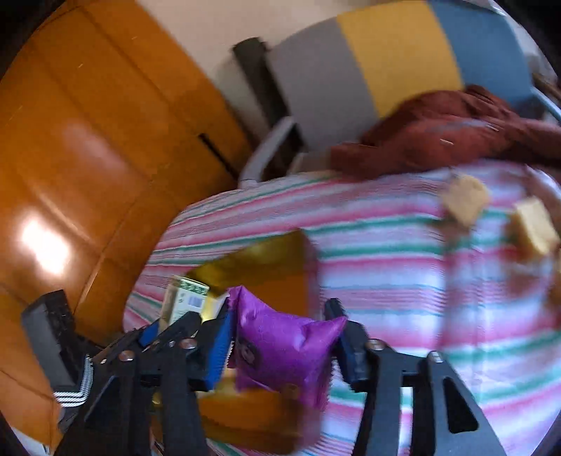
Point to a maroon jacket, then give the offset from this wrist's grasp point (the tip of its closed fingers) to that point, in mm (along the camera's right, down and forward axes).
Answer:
[438,137], offset (241, -202, 101)

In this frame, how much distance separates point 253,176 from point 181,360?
686mm

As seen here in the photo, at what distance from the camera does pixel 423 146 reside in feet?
0.81

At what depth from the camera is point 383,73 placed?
0.53 m

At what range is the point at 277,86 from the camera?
0.84 metres

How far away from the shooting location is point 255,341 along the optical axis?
91 millimetres

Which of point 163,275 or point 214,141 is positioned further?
point 214,141

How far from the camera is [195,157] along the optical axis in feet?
3.34

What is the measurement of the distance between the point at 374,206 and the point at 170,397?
334mm

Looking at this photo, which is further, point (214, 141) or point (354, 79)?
point (214, 141)

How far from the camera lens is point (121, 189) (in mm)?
721

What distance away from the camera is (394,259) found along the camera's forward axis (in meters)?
0.24

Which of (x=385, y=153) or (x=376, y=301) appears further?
(x=385, y=153)

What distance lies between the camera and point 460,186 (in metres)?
0.20

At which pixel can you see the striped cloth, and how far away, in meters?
(403,281), 0.221 meters

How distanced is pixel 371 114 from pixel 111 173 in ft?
3.59

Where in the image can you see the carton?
(186, 298)

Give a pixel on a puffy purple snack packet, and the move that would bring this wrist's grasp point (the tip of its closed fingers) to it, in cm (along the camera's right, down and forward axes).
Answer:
(281, 347), offset (-0.1, 0.7, -4.3)

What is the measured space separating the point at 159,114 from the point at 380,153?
1.06 meters

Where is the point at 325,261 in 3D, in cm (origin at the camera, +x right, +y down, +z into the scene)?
(6.5, 2.3, 30.1)

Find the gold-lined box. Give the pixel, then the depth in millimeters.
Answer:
(267,260), 352 millimeters

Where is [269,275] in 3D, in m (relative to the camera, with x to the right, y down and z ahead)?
(-0.017, 0.048, 0.349)
